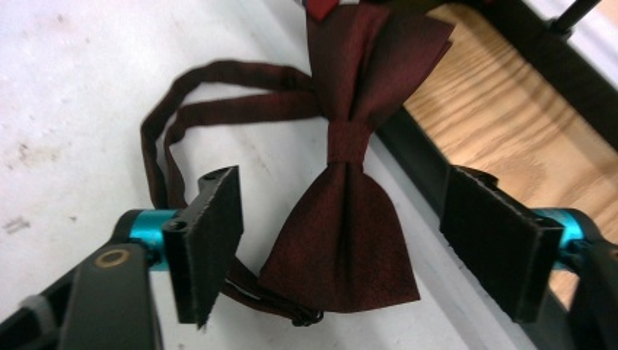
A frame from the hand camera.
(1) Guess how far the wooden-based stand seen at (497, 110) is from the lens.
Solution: approx. 6.3 in
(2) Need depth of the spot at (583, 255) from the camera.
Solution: approx. 2.5 in
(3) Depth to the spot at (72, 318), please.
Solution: approx. 1.9 in
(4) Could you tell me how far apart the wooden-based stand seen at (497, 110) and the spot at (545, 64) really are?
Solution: approx. 1.5 in
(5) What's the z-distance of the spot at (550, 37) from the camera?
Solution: approx. 6.1 in
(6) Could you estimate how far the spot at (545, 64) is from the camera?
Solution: approx. 6.4 in
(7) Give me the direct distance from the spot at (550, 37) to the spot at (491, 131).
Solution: approx. 2.2 in
